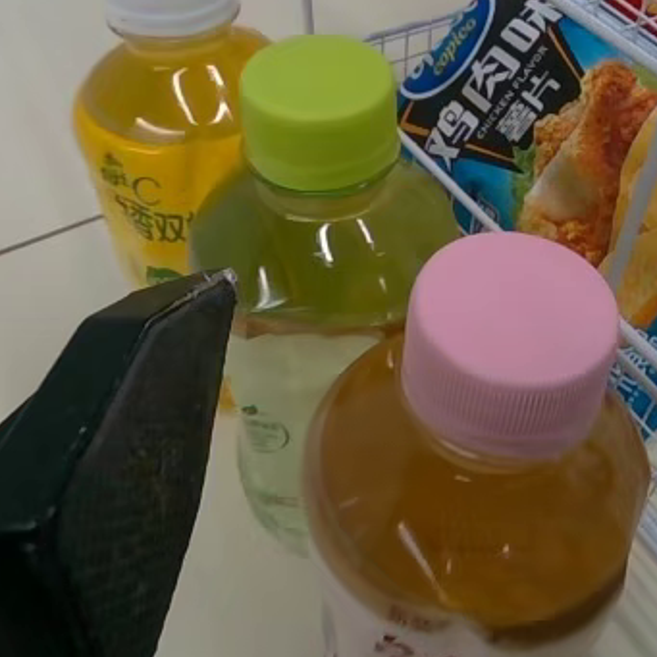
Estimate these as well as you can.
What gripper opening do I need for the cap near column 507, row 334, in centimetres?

2.7 centimetres

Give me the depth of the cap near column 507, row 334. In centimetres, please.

10.0 centimetres

